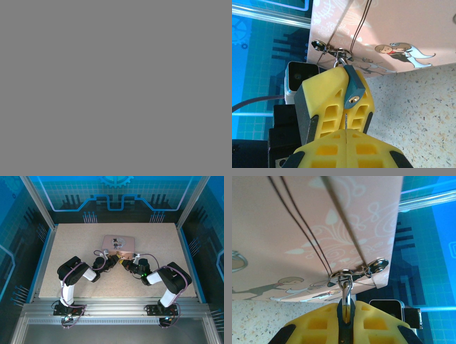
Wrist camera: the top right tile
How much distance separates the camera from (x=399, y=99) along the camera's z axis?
18.8cm

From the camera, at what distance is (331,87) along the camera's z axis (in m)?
0.096

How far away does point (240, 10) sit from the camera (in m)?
0.650

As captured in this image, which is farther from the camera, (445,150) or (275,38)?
(275,38)

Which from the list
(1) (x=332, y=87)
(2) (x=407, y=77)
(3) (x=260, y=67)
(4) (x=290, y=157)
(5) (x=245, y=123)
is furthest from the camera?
(3) (x=260, y=67)

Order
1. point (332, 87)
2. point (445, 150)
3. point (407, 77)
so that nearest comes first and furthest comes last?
point (332, 87), point (445, 150), point (407, 77)

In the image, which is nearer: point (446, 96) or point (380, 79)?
point (446, 96)

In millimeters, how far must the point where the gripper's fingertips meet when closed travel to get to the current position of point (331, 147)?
22

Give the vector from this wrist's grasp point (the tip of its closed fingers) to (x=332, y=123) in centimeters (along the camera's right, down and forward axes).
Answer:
(-1.0, -0.5, 1.3)

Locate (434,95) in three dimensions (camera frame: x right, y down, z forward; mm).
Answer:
(91, 10, 138)

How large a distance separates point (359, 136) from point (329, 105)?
2.9 cm

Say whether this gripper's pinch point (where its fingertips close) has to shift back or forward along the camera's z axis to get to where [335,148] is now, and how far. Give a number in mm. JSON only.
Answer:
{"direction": "back", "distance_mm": 22}

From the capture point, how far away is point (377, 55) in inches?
4.15

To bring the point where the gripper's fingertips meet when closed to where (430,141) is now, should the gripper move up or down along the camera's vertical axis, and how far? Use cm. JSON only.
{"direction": "down", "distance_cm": 2.2}

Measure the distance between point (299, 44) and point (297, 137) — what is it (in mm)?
700

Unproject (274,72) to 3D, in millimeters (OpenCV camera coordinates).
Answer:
(-357, -65, 691)

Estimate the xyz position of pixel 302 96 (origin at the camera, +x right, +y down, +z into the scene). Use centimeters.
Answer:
(-3.4, 0.9, 11.0)

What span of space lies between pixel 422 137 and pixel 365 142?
108mm

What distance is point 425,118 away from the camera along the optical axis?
14.5cm

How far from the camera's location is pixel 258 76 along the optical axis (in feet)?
2.192

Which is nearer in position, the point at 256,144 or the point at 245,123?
the point at 256,144

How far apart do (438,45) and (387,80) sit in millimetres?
146

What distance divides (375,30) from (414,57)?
0.135 ft

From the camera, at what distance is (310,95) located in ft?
0.328

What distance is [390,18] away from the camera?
62 mm

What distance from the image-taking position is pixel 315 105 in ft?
0.307

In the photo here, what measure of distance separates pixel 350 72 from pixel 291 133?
8.6 cm
